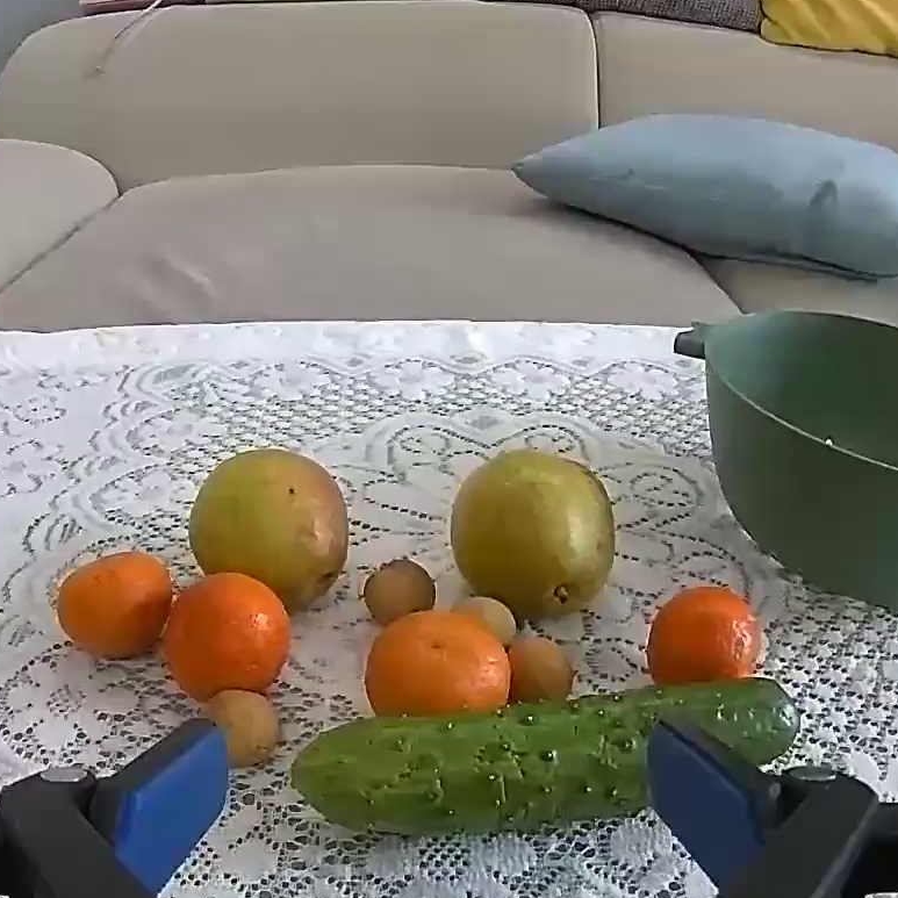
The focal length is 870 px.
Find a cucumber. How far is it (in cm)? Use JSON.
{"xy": [562, 759], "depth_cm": 24.2}
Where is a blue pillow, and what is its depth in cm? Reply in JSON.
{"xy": [731, 187], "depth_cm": 79.1}
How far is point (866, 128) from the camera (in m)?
1.247
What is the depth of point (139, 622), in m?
0.302
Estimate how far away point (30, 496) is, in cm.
41.8
